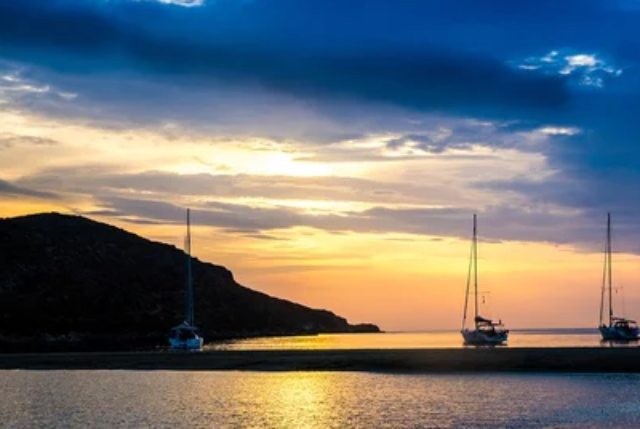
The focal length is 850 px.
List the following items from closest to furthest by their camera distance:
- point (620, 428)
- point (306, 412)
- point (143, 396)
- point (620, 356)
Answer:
point (620, 428) < point (306, 412) < point (143, 396) < point (620, 356)

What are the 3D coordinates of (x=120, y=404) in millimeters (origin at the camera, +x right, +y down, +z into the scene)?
(-11035, 10538, 47444)

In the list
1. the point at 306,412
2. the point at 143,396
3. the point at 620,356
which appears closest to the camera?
the point at 306,412

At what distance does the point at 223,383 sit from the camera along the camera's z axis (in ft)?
217

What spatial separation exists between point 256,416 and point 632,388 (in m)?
28.8

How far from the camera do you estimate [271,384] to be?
6421cm

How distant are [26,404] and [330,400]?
55.0 feet

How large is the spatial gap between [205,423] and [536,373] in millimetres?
41726

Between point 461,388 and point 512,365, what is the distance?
21075 millimetres

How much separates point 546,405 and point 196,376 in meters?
37.7

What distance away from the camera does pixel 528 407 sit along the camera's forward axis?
4305 centimetres

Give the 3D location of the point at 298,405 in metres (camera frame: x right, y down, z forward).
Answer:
(-1.18, 10.48, 46.42)

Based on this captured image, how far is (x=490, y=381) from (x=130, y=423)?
33.1 meters

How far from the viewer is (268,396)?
175ft

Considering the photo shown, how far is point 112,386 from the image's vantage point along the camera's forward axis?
6174 cm

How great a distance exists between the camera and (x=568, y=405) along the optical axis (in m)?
43.9

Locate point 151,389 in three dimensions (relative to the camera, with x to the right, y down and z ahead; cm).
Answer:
(-1155, 1203, 5858)

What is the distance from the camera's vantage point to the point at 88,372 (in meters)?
80.0

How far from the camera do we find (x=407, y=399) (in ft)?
161

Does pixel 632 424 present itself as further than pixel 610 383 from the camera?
No

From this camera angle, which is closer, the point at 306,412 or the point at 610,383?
the point at 306,412

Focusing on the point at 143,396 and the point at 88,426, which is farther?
the point at 143,396

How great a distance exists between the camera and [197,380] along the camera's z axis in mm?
69464
